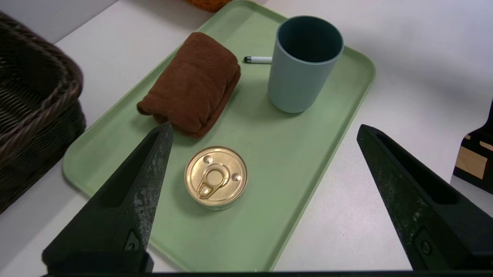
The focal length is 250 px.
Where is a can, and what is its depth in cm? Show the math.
Location: (216, 174)
Edges: (198, 202), (233, 150)
Apparent size = sqrt((233 - 198)^2 + (202 - 150)^2) = 63 px
True size ≈ 6.5 cm
Depth = focal length * true size / apparent size = 250 * 6.5 / 63 = 25.8 cm
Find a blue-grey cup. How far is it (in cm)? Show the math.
Location: (309, 47)
Edges: (273, 104), (322, 19)
Apparent size = sqrt((322 - 273)^2 + (104 - 19)^2) = 98 px
True size ≈ 11.2 cm
Depth = focal length * true size / apparent size = 250 * 11.2 / 98 = 28.6 cm
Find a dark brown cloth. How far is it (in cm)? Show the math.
Location: (185, 100)
Edges: (166, 67), (222, 110)
Apparent size = sqrt((222 - 166)^2 + (110 - 67)^2) = 71 px
True size ≈ 8.3 cm
Depth = focal length * true size / apparent size = 250 * 8.3 / 71 = 29.2 cm
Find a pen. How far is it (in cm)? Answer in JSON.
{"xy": [250, 60], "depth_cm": 36.8}
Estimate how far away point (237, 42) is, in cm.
39.2
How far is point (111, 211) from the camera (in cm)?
7.2
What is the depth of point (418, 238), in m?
0.080
